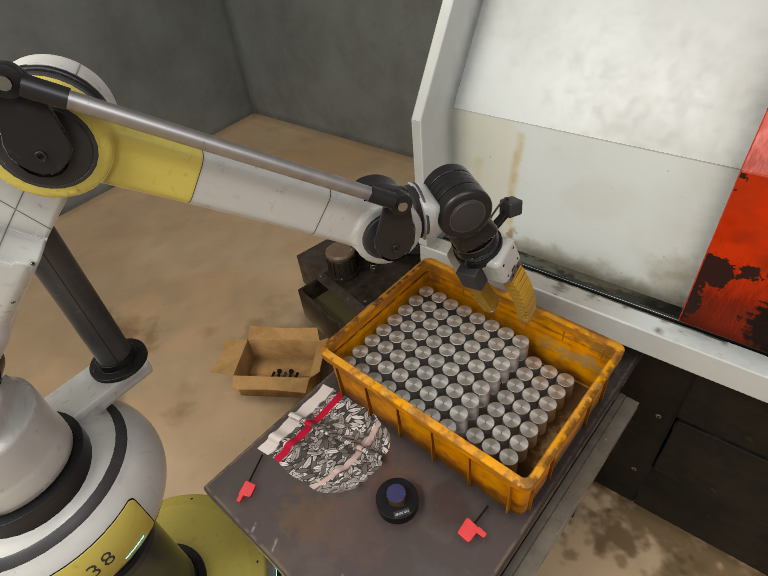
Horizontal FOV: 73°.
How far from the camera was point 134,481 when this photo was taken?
0.766 metres

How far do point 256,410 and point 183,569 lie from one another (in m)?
0.727

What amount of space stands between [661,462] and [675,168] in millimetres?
749

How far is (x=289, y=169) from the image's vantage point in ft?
1.579

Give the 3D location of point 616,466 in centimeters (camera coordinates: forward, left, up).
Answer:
(133.0, -59.5, -45.7)

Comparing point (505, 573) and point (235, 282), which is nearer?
point (505, 573)

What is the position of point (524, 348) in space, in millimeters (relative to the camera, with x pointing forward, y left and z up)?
(900, -243, -105)

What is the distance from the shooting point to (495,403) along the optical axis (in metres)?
0.859

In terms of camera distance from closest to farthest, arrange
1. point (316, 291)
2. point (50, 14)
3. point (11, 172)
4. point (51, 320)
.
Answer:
point (11, 172), point (316, 291), point (51, 320), point (50, 14)

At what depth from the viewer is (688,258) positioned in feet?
2.841

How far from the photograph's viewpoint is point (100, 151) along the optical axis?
0.452 m

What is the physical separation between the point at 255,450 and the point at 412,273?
1.391 ft

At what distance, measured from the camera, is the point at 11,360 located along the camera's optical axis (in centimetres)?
205.2

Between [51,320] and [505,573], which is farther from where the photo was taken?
[51,320]

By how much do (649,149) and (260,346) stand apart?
4.751 ft

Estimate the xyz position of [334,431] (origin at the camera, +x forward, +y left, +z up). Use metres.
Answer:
(0.888, 0.085, -0.245)

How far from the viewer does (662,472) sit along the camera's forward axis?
123.0 centimetres

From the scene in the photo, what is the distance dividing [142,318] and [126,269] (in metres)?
0.388

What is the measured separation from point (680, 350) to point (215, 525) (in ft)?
3.449

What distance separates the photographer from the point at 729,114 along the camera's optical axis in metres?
0.742

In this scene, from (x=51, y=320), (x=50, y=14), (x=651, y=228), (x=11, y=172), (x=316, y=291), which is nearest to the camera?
(x=11, y=172)

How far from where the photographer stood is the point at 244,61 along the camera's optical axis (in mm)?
3360

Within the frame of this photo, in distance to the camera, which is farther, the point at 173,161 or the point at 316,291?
the point at 316,291
